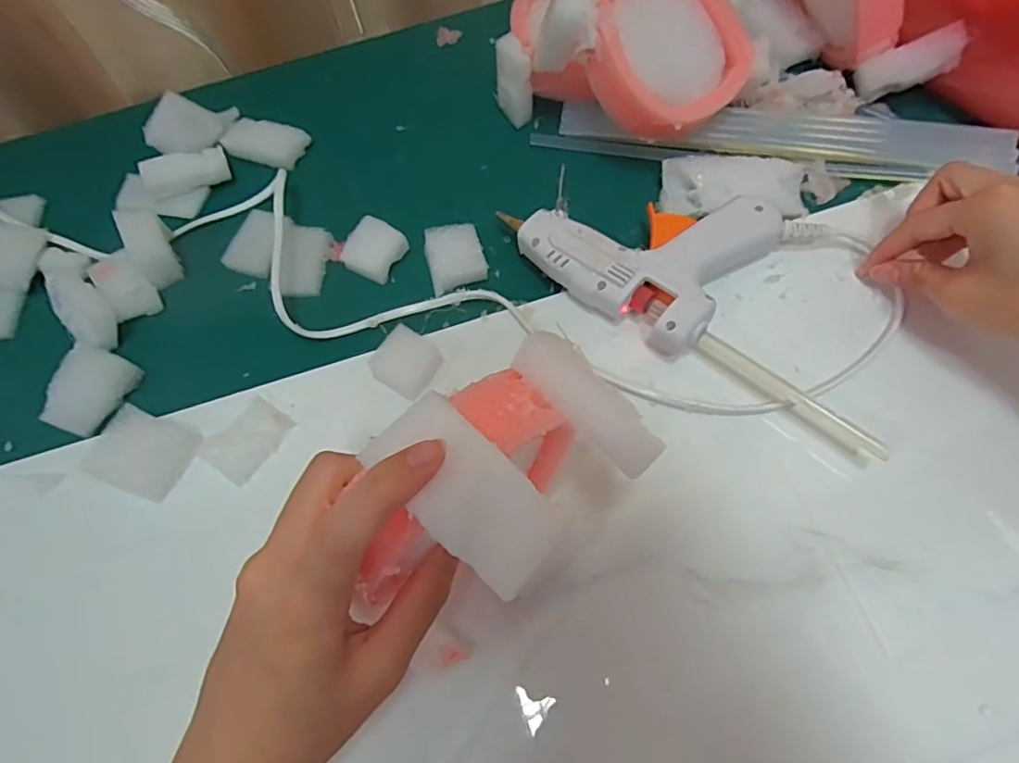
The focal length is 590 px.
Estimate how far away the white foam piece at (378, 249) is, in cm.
36.2
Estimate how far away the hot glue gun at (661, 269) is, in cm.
33.4
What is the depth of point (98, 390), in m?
0.314
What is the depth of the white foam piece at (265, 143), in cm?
40.9
